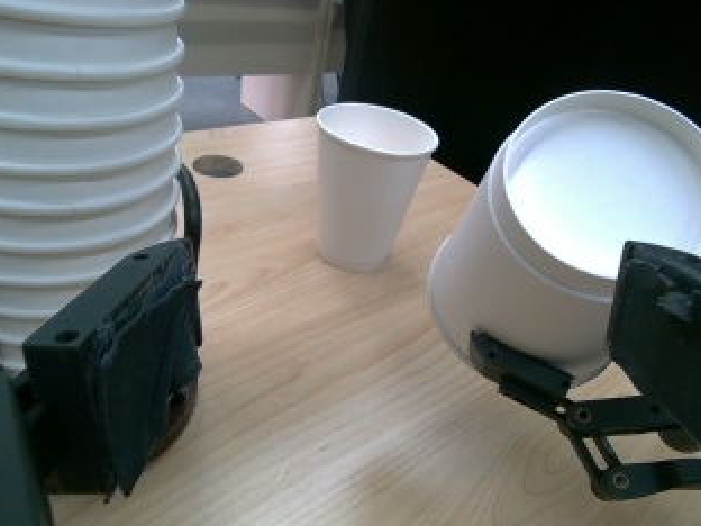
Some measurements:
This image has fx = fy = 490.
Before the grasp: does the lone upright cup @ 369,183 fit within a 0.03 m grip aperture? nope
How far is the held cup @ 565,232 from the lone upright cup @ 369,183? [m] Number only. 0.195
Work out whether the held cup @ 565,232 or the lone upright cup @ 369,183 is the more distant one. lone upright cup
